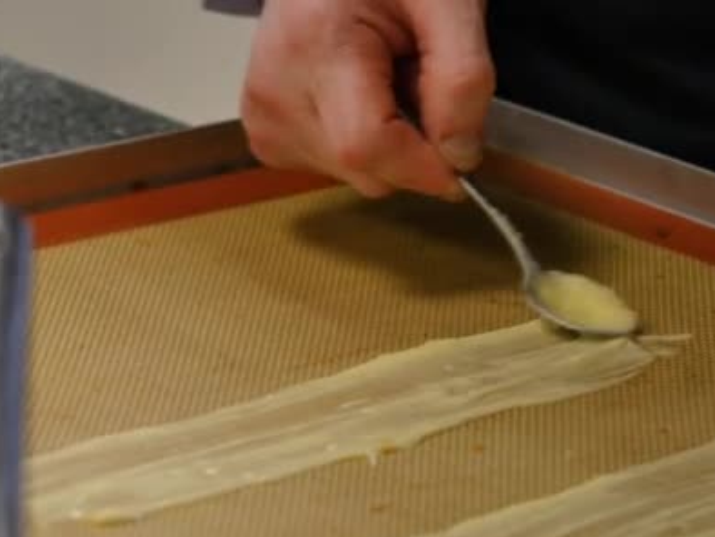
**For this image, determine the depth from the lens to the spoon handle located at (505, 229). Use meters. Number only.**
0.97

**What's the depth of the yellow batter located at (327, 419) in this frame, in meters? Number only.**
0.84

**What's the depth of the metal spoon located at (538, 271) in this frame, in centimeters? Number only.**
96

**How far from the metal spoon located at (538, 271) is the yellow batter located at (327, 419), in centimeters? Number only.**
15

